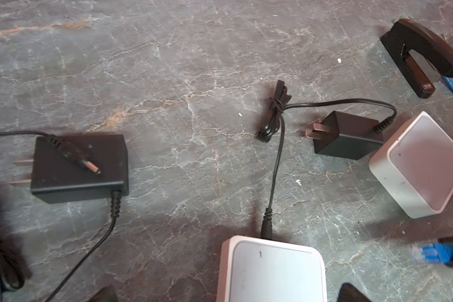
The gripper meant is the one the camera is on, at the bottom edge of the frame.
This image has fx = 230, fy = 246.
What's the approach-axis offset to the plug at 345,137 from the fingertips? Something like 122 mm.
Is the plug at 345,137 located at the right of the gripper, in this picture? yes
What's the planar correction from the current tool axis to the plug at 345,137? It's 104 mm right and 24 mm up.
